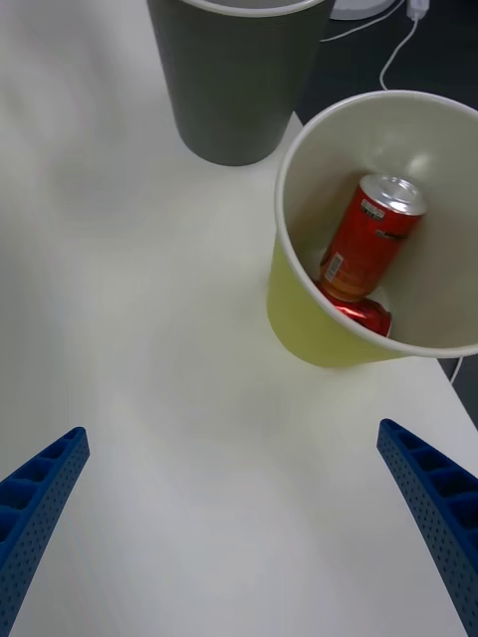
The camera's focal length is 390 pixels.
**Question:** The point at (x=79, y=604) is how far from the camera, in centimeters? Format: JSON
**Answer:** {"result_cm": 38.9}

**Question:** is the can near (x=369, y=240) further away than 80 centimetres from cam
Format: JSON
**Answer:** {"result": false}

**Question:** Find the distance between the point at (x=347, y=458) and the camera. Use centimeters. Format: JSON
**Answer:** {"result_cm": 46.1}

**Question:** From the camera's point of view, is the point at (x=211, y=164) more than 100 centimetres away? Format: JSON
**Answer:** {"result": false}

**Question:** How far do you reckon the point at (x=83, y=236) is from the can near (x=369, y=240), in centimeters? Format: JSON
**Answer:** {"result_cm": 35.7}

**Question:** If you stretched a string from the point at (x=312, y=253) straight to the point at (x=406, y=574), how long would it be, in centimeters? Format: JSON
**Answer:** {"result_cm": 38.3}

